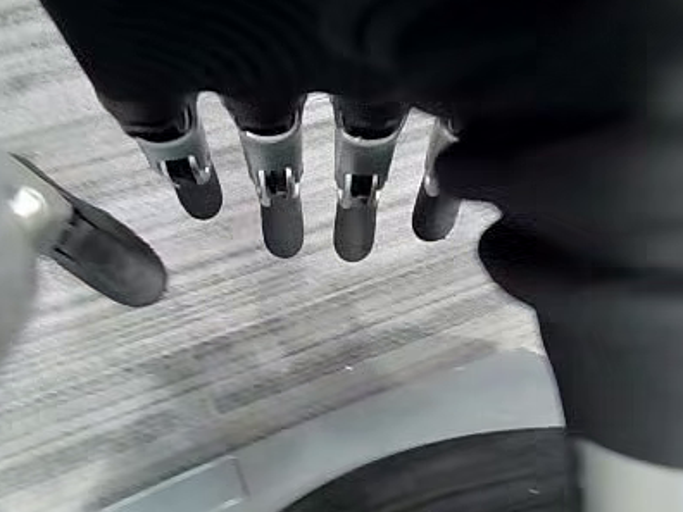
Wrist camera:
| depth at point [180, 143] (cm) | 14.2 |
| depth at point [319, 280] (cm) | 57.6 |
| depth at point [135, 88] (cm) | 9.5 |
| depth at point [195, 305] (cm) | 53.7 |
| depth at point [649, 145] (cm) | 5.1 |
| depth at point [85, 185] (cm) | 49.8 |
